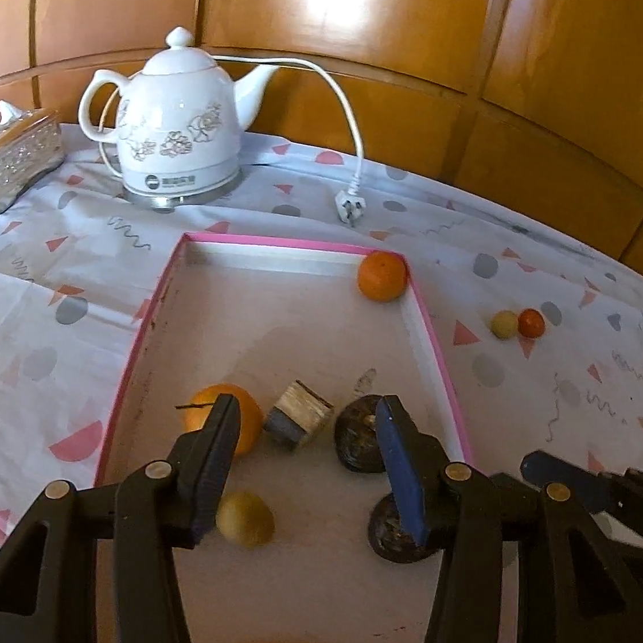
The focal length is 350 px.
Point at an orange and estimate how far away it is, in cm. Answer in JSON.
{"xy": [381, 273], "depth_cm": 26.4}
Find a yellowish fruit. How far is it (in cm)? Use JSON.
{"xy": [244, 516], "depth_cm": 13.3}
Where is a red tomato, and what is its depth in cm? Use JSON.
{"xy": [530, 322], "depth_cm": 28.6}
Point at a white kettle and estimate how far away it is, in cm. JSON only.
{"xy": [183, 120], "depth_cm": 29.5}
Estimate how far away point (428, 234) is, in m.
0.383
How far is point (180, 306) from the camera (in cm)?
24.9
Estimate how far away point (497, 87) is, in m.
0.343
